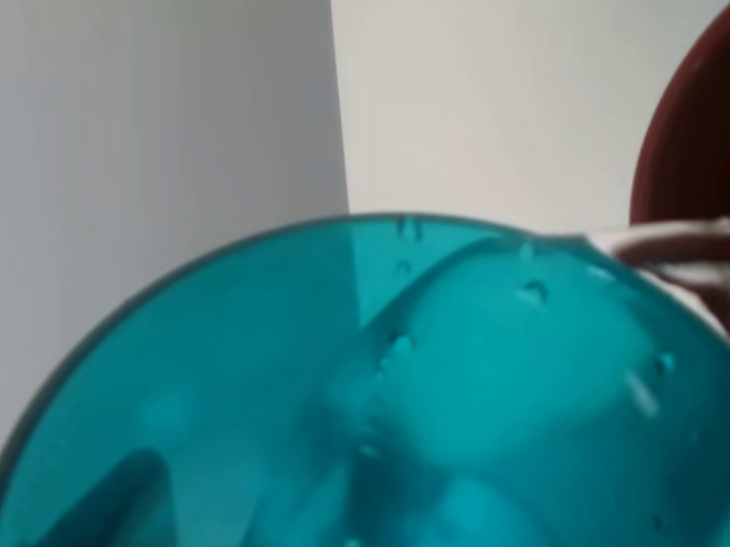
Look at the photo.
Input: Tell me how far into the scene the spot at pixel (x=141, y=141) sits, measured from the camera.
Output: 35.9 cm
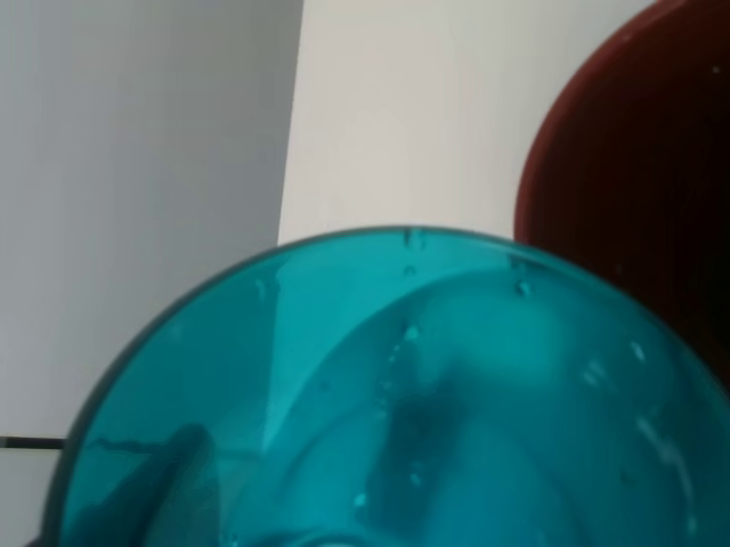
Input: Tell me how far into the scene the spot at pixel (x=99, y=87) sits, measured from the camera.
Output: 33.7 cm
